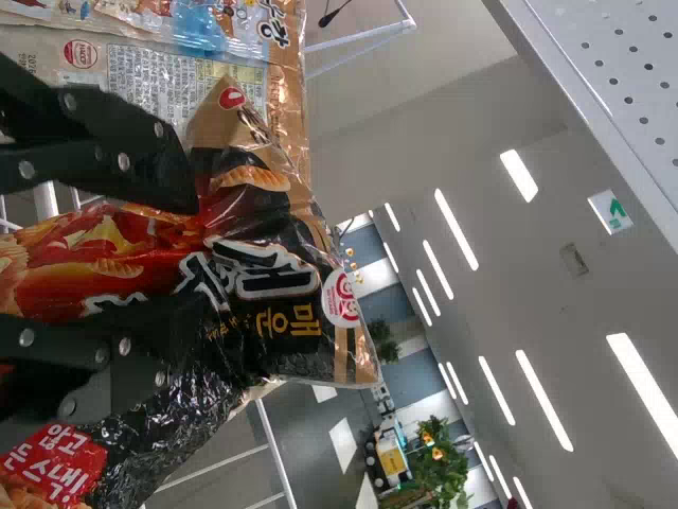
| farther one between pixel x=350, y=23 and pixel x=611, y=163 | pixel x=350, y=23 |
| farther one between pixel x=328, y=119 and pixel x=584, y=48 | pixel x=328, y=119 |
| farther one between pixel x=256, y=34 and pixel x=397, y=86 | pixel x=397, y=86 |
| pixel x=470, y=81 camera distance | 1.45 metres |
| pixel x=256, y=34 to pixel x=470, y=81 dist | 1.38 metres |
